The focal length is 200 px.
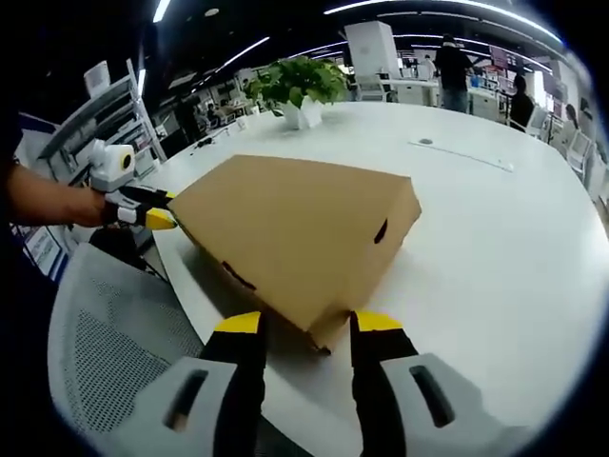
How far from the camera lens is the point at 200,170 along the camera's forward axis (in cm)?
66.7

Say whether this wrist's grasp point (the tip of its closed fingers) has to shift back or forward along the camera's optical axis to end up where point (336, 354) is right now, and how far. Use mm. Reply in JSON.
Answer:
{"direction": "forward", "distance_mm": 21}

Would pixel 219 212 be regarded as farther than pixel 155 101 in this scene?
No

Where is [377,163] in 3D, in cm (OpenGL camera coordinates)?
(14.9, 12.7, -38.2)

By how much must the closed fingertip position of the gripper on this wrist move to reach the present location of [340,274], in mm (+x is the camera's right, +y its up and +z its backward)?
(10, 25, 10)

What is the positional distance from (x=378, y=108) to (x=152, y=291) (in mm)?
1055

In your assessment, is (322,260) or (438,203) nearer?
(322,260)

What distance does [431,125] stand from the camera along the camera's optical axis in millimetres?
524

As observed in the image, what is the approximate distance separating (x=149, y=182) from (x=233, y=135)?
58.6 cm

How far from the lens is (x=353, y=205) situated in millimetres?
154

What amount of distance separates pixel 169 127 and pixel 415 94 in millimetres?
6616

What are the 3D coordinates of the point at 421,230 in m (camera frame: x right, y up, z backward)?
(0.149, -0.008, -0.228)

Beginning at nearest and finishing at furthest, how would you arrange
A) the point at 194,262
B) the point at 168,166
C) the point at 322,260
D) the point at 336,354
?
the point at 322,260 → the point at 336,354 → the point at 194,262 → the point at 168,166

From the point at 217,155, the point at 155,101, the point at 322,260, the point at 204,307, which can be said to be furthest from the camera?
the point at 155,101

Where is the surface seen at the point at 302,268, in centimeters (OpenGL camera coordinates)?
(-0.2, -2.8, -12.6)

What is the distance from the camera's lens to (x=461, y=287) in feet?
0.514

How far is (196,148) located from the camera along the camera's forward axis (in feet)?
3.757

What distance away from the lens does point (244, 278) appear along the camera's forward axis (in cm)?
13.4

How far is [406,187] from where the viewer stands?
6.13 inches

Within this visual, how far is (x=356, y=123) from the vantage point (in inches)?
25.26

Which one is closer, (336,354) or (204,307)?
(336,354)

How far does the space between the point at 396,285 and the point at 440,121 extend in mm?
705

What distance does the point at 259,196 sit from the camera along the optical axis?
19.6 cm

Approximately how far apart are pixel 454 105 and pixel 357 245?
112.82 inches

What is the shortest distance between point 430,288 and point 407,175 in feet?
0.752

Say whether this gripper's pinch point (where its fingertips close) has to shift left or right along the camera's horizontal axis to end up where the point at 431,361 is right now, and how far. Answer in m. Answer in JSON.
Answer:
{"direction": "right", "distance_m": 0.034}

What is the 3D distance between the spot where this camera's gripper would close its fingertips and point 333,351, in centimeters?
6.4
